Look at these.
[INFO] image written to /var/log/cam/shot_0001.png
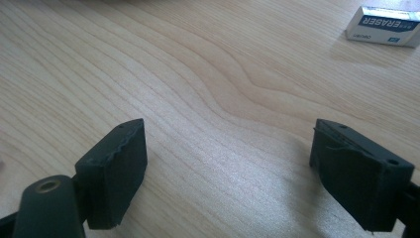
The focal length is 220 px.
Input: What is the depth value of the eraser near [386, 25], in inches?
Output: roughly 5.1 inches
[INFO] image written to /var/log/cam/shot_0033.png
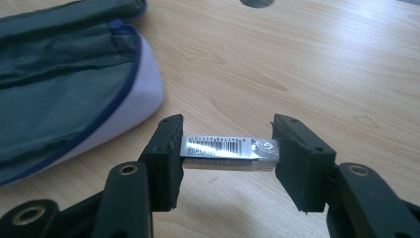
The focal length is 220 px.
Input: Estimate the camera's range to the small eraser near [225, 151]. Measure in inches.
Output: roughly 3.2 inches
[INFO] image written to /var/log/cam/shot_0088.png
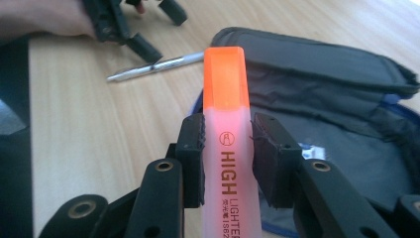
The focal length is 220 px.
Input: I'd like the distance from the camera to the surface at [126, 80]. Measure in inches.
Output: roughly 10.5 inches
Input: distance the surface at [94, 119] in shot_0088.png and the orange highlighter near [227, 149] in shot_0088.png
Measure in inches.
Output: roughly 7.7 inches
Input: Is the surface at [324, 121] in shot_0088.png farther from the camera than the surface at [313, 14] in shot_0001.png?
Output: yep
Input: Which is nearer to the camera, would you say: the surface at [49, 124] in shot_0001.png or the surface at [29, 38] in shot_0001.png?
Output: the surface at [49, 124] in shot_0001.png
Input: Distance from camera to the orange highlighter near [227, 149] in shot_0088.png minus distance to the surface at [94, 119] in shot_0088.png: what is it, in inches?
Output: roughly -5.6 inches
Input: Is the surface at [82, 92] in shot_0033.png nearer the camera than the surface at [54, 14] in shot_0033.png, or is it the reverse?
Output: the surface at [82, 92] in shot_0033.png
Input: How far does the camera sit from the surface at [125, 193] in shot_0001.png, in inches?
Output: roughly 2.7 inches
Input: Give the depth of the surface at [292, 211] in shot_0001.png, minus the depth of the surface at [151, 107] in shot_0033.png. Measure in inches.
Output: -3.6 inches
